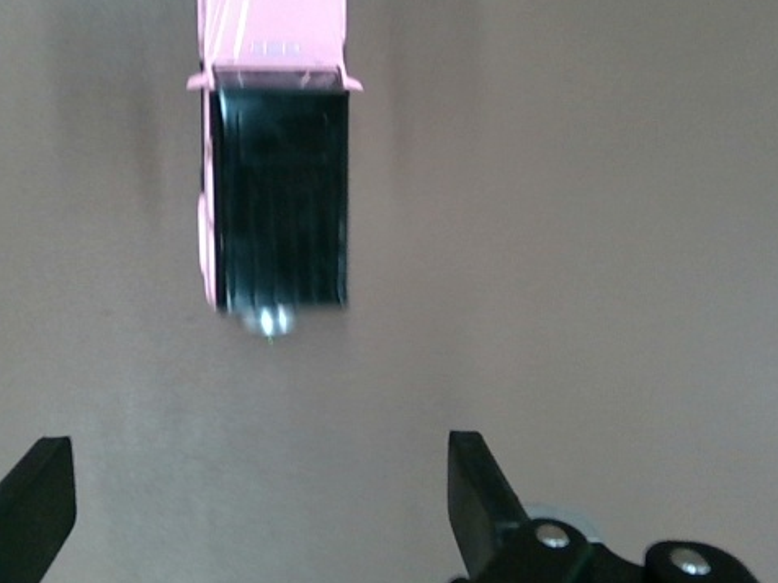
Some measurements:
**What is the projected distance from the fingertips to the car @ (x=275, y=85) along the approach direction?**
16 millimeters.

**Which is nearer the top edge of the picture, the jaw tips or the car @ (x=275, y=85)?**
The car @ (x=275, y=85).

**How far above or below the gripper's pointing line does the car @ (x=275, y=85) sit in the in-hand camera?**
94 millimeters up.

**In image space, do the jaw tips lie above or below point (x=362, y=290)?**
Below.

